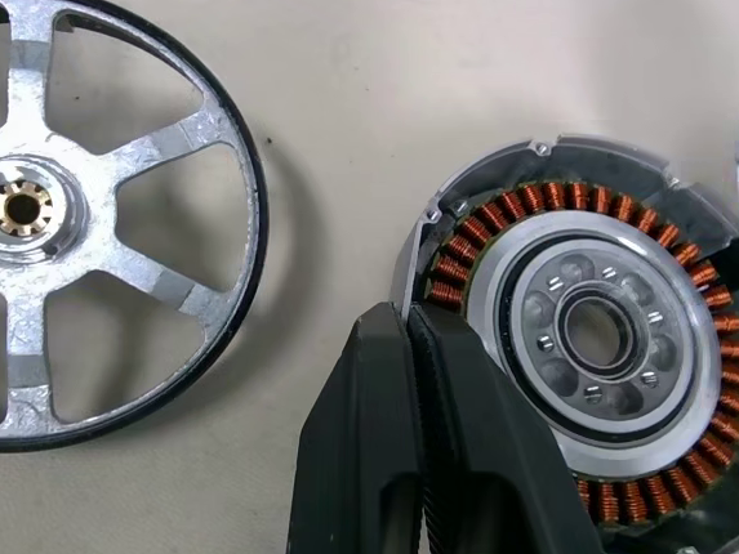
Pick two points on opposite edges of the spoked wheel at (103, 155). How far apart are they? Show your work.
Actual size ≈ 8.3 cm
Edges: (103, 1), (103, 433)
Size in pixels = 433 - 1 = 432 px
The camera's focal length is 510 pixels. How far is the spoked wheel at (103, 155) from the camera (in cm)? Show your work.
Depth = focal length * actual size / size in pixels = 510 * 8.3 / 432 = 9.8 cm
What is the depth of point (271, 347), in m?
0.114
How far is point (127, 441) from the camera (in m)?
0.102
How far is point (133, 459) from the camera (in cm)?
10.1
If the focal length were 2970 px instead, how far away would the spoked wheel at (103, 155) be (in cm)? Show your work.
Depth = focal length * actual size / size in pixels = 2970 * 8.3 / 432 = 57.1 cm
